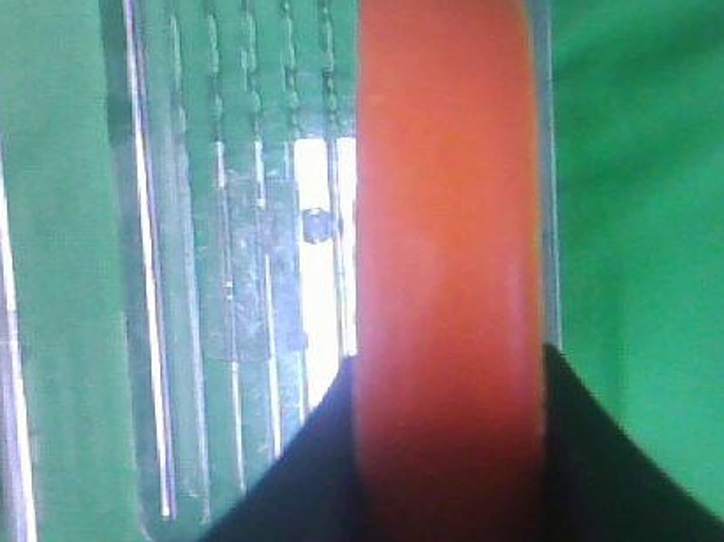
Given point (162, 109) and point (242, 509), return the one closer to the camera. point (242, 509)
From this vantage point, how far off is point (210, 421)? about 26.7cm
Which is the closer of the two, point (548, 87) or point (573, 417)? point (573, 417)
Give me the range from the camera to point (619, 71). about 22.5cm
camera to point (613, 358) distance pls about 23.9cm
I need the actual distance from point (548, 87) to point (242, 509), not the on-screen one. about 17.2cm
